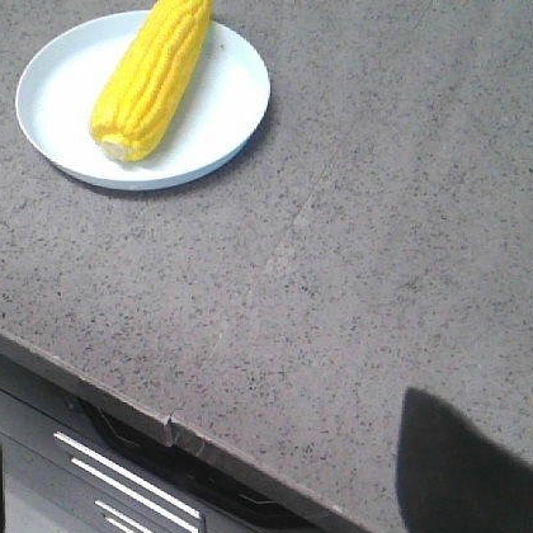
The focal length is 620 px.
How far does the hand need to go straight ahead to be even with the plate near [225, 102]? Report lengths in millimeters. A rough figure will do. Return JSON.

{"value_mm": 394}

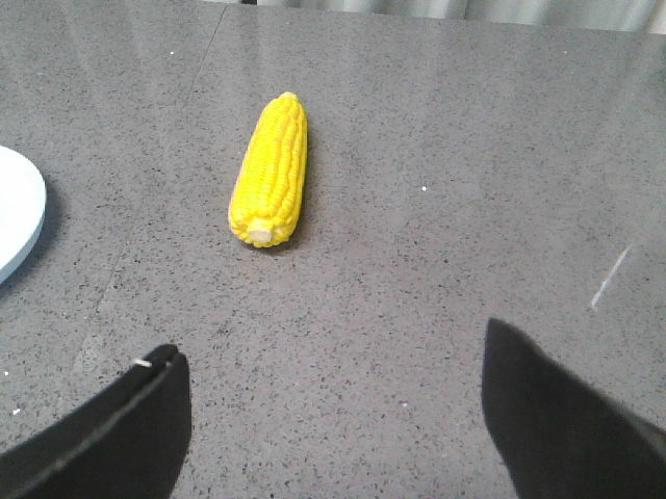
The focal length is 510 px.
How far does the hand need to go straight ahead to be even with the plate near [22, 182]? Report lengths in millimeters. A rough figure will do. Return JSON.

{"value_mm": 287}

